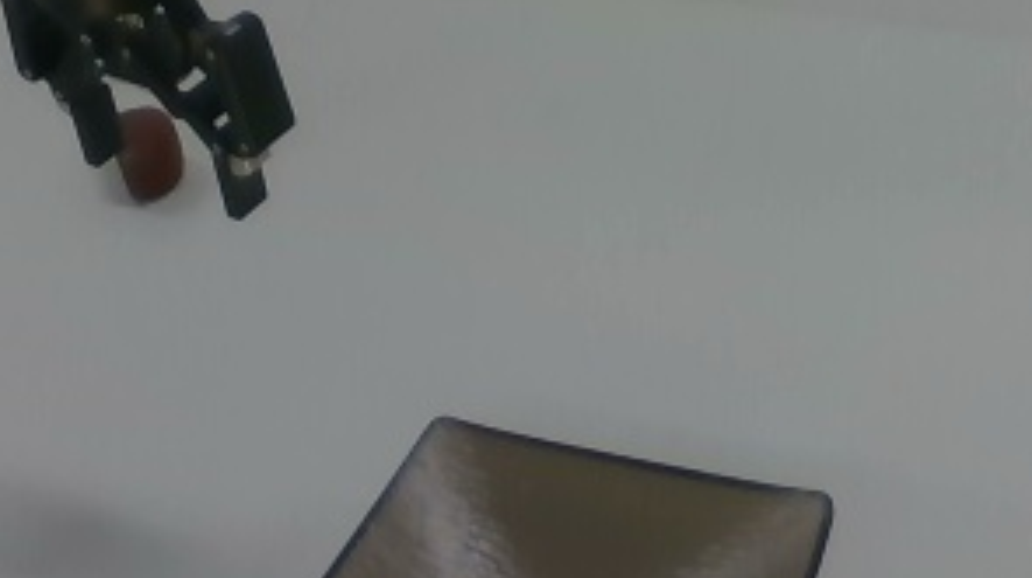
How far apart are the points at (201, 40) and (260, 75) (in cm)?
2.9
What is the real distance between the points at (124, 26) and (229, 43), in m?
0.059
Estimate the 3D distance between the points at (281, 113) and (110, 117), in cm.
12.3
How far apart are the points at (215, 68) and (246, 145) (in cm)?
3.9
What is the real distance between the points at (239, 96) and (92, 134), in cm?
12.9
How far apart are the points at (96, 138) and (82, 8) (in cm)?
12.5
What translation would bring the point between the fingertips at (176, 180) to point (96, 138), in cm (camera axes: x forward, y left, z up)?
1.3, 4.0, 1.9
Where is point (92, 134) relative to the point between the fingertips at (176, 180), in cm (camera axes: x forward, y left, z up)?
1.1, 4.1, 2.1
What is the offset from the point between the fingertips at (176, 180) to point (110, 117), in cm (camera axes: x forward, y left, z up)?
1.7, 3.4, 2.9
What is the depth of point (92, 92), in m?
0.998
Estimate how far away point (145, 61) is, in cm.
92.3
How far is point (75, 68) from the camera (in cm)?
95.9
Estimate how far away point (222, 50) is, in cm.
89.4
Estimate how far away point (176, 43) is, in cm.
91.3
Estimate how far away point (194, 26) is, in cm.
91.2
